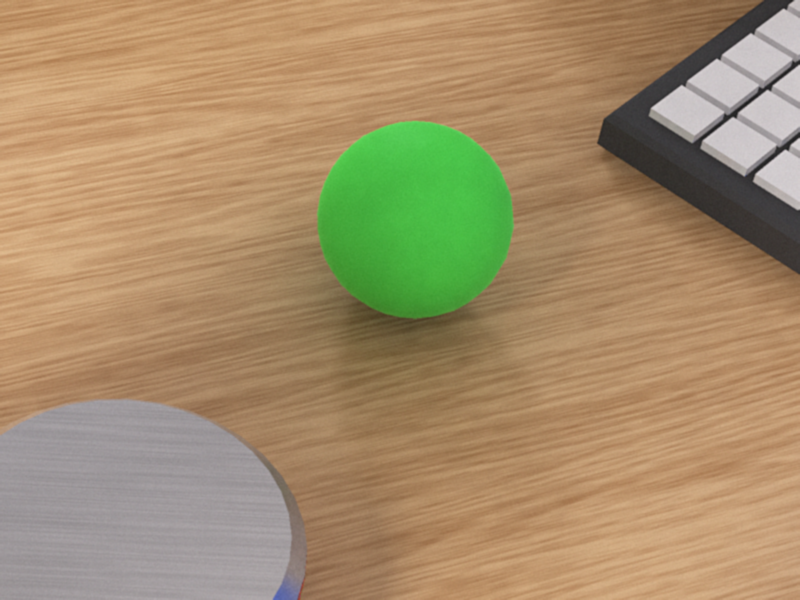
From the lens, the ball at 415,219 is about 56.8 centimetres away.
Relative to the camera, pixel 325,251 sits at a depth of 58.8 centimetres.
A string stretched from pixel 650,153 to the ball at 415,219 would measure 11.1 centimetres.
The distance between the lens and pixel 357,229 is 57.3 centimetres.
